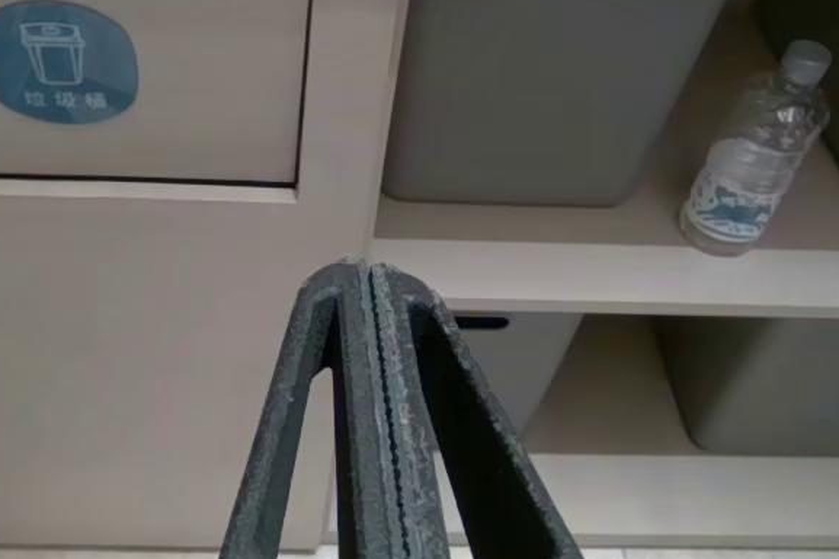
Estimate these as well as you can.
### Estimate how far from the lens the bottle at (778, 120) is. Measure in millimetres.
746 millimetres.

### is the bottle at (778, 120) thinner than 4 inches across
yep

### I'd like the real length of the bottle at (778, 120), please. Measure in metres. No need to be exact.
It comes to about 0.19 metres.

